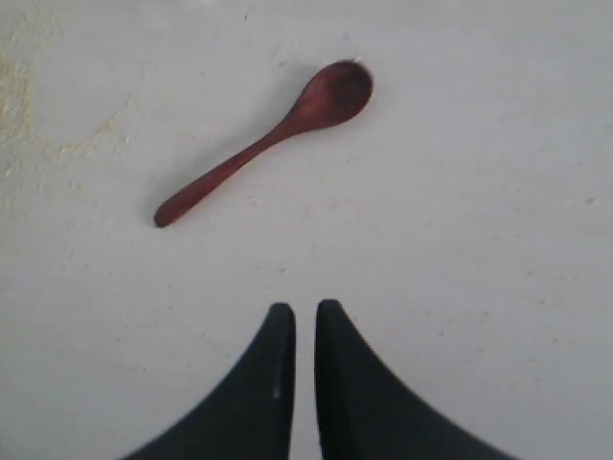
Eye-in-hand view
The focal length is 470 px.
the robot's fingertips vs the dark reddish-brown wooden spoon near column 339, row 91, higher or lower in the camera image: lower
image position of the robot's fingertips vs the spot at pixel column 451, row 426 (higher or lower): higher
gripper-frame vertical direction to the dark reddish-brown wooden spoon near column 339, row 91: up
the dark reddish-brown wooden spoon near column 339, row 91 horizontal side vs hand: right
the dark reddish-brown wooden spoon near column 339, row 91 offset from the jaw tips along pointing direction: 229 mm
